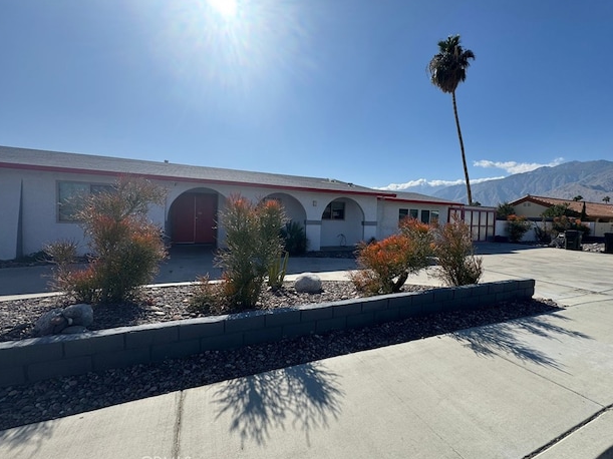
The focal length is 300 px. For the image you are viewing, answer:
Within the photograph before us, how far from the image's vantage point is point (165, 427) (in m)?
2.16

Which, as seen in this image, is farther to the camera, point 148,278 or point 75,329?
point 148,278

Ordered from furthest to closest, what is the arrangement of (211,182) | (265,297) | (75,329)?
(211,182), (265,297), (75,329)

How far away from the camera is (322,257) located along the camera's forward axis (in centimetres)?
1152

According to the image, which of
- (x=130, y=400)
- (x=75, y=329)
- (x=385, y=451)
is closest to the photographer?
(x=385, y=451)

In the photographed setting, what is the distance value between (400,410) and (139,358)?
2459 mm

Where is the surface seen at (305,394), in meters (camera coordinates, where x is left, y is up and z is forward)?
(0.01, -1.43, 2.61)

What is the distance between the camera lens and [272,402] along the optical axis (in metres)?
2.50

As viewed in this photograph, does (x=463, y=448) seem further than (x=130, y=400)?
No

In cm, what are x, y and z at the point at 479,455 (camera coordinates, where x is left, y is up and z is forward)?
(-116, -152, 201)

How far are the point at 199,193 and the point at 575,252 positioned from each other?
18.9 m

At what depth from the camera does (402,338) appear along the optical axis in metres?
3.93

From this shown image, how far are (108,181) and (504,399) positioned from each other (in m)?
11.0

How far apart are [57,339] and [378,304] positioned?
3.57m

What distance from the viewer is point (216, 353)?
10.6ft

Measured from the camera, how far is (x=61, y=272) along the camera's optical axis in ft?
13.7

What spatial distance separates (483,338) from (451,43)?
26322 millimetres

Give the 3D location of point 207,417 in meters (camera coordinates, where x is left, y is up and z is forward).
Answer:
(0.75, -1.43, 2.28)

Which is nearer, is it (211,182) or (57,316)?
(57,316)

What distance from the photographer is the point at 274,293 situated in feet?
17.7

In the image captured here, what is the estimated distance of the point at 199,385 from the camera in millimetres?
2744

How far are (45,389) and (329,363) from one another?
2532 mm

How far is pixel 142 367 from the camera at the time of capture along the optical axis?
2.93m
